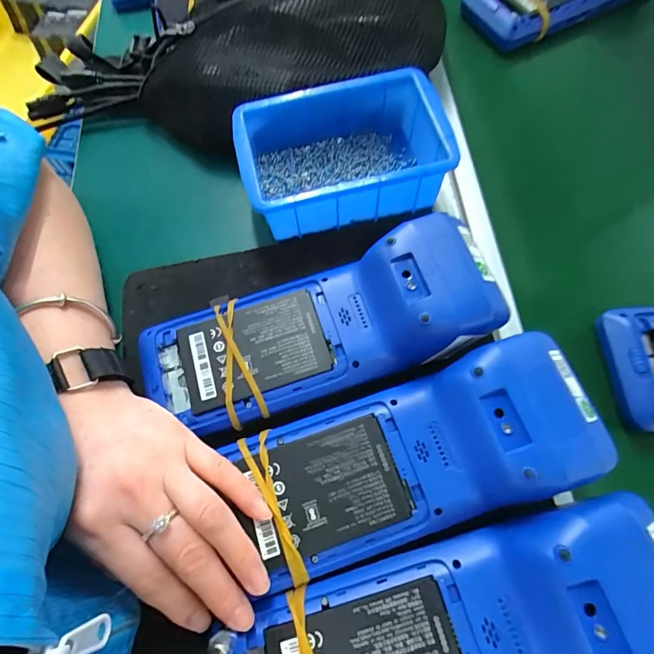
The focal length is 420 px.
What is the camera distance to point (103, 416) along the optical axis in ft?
0.726

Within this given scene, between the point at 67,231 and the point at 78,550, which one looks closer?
the point at 78,550

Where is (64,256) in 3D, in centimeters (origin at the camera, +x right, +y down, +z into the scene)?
(-17.5, -4.7, 27.6)

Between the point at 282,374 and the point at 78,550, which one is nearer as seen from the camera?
the point at 78,550

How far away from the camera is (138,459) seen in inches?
7.99

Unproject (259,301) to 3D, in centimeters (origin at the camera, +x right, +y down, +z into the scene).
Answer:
(-4.5, -1.7, 27.8)

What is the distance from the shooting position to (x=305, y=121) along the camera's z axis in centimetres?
32.1

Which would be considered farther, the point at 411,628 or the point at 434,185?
the point at 434,185

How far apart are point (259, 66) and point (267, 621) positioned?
359mm

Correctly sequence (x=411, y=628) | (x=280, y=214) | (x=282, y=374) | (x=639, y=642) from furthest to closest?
(x=280, y=214) → (x=282, y=374) → (x=411, y=628) → (x=639, y=642)

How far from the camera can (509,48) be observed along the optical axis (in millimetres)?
407

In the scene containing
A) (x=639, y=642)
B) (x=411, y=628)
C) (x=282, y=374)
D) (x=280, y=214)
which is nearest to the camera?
(x=639, y=642)

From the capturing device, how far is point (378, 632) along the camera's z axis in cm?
20.4

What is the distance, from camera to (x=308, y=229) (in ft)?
1.030

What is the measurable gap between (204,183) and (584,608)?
1.233 ft

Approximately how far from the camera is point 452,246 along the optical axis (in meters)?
0.248

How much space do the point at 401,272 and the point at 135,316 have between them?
189 millimetres

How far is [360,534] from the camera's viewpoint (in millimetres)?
221

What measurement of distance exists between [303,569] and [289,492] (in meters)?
0.038

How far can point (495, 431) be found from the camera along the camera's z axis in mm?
210

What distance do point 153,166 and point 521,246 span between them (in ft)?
2.301

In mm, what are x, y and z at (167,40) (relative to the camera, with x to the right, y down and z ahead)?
(-127, -228, 330)

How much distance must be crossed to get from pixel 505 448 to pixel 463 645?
96 millimetres
